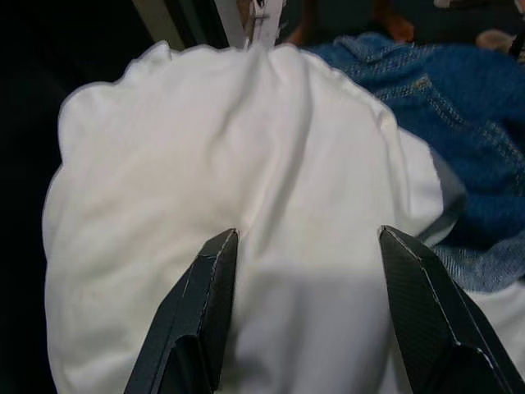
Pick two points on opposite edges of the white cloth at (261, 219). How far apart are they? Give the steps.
Actual span: about 15.4 cm
Edge pixels: (43, 219), (435, 219)
Span in the image = 435 - 43 = 392 px
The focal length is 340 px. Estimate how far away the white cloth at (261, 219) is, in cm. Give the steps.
Distance = focal length * actual span / span in the image = 340 * 15.4 / 392 = 13.4 cm
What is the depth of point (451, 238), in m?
0.136
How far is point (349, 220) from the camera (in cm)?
11.5
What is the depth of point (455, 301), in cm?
7.5
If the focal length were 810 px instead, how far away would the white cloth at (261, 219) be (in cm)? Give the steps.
Distance = focal length * actual span / span in the image = 810 * 15.4 / 392 = 31.8 cm
